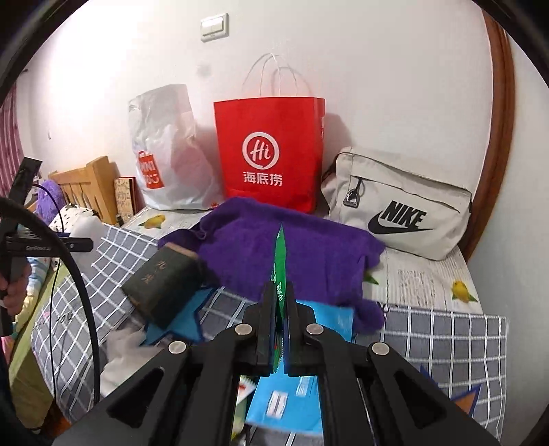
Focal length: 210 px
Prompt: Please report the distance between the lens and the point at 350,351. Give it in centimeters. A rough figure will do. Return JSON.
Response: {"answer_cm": 7}

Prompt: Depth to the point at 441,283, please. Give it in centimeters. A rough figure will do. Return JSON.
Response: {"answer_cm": 32}

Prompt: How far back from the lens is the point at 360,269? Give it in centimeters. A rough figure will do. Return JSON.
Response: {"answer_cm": 32}

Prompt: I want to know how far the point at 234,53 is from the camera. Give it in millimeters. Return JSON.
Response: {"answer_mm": 406}

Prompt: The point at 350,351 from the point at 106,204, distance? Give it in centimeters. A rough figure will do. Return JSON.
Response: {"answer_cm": 112}

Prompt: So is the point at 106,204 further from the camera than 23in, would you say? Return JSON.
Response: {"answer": true}

